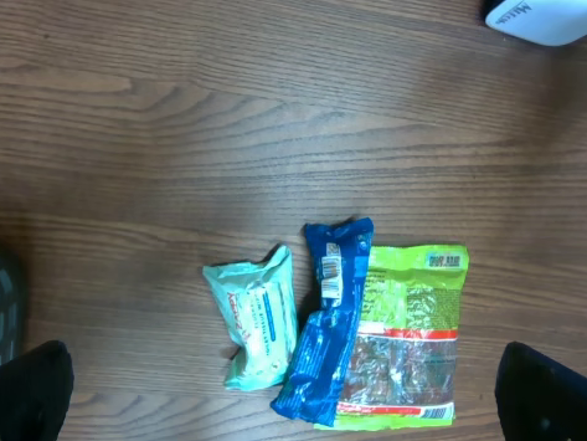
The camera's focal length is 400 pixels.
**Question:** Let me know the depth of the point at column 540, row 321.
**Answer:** 17.1 in

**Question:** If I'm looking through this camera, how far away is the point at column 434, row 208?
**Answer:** 15.6 in

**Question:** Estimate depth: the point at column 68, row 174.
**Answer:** 13.2 in

